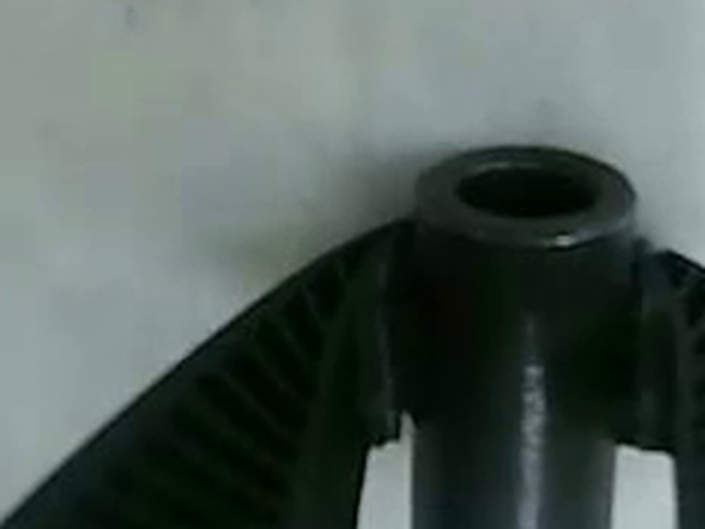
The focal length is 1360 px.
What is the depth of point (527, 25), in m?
0.114
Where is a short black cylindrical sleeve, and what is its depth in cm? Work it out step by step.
Pixel: (521, 433)
Edges: (409, 370), (630, 375)
Size in the image = sqrt((630 - 409)^2 + (375 - 370)^2) = 221 px
Real size ≈ 1.9 cm
Depth = focal length * real size / size in the image = 1360 * 1.9 / 221 = 11.7 cm
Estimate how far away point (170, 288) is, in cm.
12.2
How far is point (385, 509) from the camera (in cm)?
12.9
